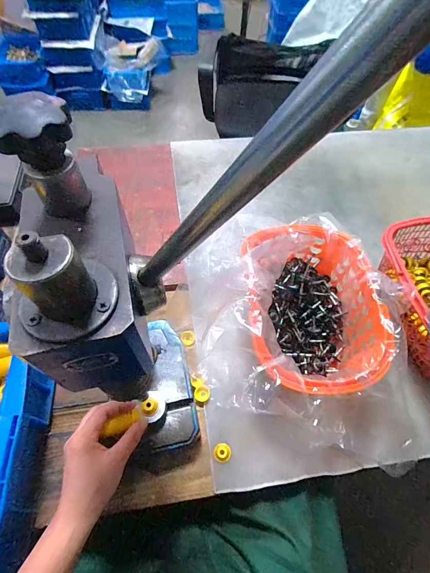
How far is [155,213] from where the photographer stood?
69.0 centimetres

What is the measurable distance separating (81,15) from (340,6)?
124.1 centimetres

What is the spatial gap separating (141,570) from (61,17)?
6.788 ft

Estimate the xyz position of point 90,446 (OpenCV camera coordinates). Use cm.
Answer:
(-13.5, 17.5, 34.3)

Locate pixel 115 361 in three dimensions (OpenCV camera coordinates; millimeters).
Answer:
(-82, 62, 261)

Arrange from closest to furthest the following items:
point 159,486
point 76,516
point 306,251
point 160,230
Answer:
1. point 76,516
2. point 159,486
3. point 306,251
4. point 160,230

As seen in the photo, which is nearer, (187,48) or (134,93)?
(134,93)

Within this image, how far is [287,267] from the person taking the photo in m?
0.55

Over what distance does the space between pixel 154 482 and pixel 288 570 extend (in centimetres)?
20.5

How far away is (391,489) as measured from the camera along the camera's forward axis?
488 millimetres

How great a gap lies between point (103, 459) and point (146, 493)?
13.7 centimetres

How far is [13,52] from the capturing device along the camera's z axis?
1.66 meters

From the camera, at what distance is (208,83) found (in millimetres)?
1113

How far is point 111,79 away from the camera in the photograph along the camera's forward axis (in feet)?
5.68

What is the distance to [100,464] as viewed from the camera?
13.34 inches

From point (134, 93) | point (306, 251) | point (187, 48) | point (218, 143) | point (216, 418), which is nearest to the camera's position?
point (216, 418)

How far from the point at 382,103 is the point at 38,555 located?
1.82 metres

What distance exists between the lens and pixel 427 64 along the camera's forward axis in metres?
1.09

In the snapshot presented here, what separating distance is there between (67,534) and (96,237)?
11.63 inches

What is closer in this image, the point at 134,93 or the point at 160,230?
the point at 160,230

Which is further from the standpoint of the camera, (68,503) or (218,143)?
(218,143)

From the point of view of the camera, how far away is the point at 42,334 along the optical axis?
17.0 centimetres

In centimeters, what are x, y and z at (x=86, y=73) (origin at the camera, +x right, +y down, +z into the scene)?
(-69.9, -115.9, 171.4)
